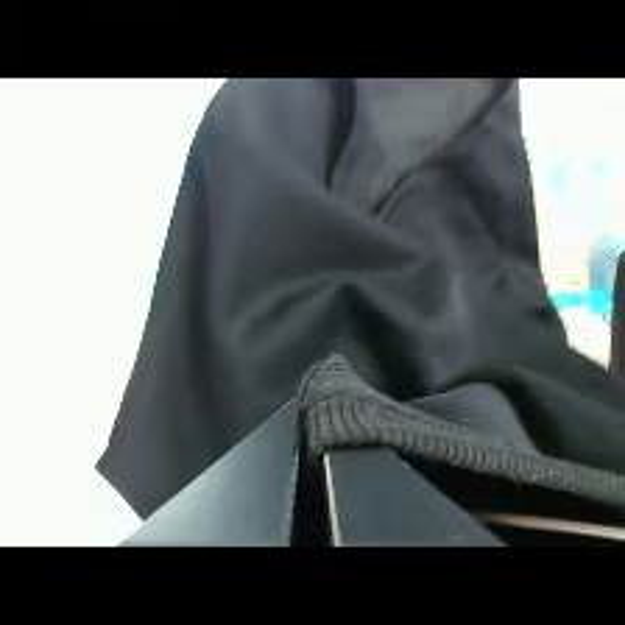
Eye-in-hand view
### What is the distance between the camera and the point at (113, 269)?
390mm

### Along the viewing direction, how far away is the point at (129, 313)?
394mm

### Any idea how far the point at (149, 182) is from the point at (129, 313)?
79mm

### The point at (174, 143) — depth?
402mm

